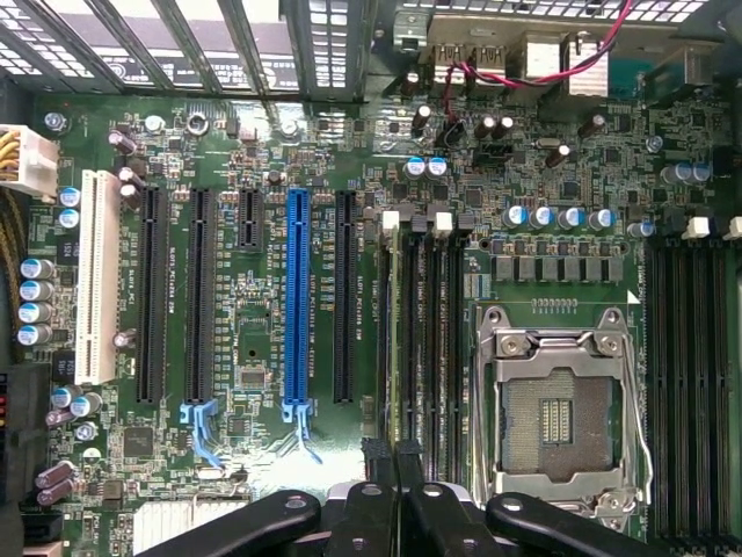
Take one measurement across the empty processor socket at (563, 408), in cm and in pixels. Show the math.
True size ~ 7.2 cm
Endpoints: (475, 407), (629, 410)
Apparent size = sqrt((629 - 475)**2 + (410 - 407)**2) = 154 px
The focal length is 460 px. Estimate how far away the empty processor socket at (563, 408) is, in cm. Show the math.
Depth = focal length * true size / apparent size = 460 * 7.2 / 154 = 21.5 cm
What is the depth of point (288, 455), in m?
0.198
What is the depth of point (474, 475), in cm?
20.2
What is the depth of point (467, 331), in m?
0.205
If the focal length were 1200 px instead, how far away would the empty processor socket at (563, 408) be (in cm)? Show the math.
Depth = focal length * true size / apparent size = 1200 * 7.2 / 154 = 56.1 cm
